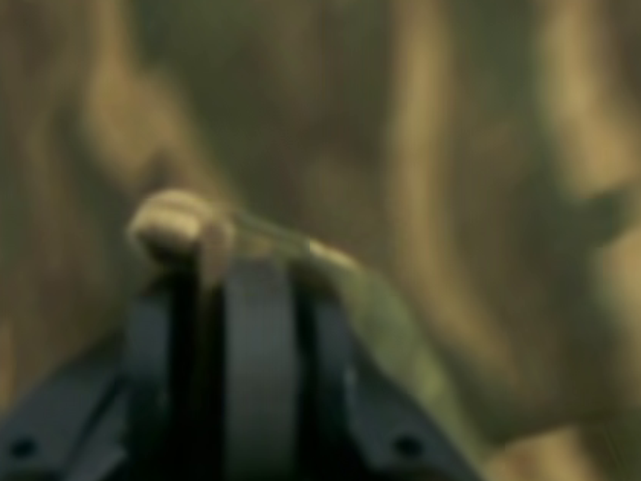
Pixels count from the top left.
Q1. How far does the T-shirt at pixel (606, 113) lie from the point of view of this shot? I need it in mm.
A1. roughly 145 millimeters

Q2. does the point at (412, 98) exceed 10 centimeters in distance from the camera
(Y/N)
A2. Y

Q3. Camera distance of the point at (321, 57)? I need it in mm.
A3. roughly 168 millimeters

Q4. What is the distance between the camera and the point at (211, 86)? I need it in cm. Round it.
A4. roughly 17 centimeters

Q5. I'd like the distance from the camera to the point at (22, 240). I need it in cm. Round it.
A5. roughly 17 centimeters

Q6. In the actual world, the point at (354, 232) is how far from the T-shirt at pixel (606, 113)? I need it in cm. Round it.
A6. roughly 5 centimeters

